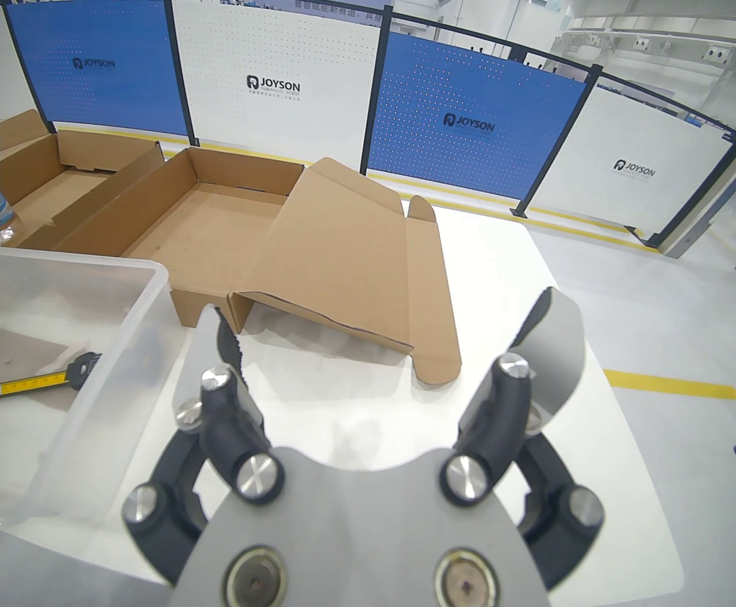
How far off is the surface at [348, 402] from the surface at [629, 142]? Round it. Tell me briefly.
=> Roughly 3.0m.
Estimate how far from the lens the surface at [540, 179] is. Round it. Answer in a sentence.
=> The depth is 2.3m.
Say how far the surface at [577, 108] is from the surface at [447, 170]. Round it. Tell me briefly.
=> Around 1.0m.
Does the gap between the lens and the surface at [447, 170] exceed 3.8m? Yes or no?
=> No
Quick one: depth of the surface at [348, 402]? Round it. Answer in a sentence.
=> I'd say 0.3m.
